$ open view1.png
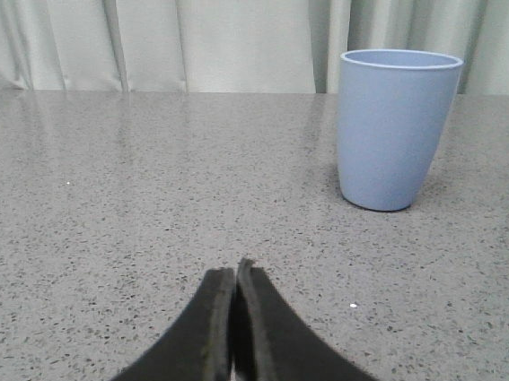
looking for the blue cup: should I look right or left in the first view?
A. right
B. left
A

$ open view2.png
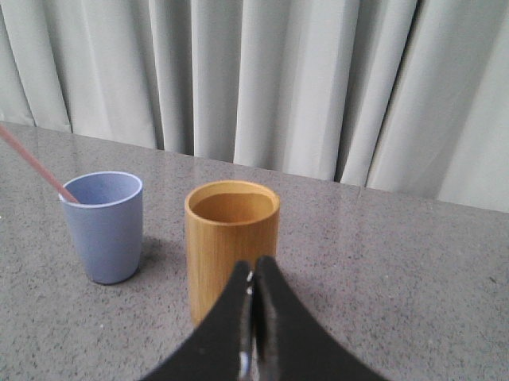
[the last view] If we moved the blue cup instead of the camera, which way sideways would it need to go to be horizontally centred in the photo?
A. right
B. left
A

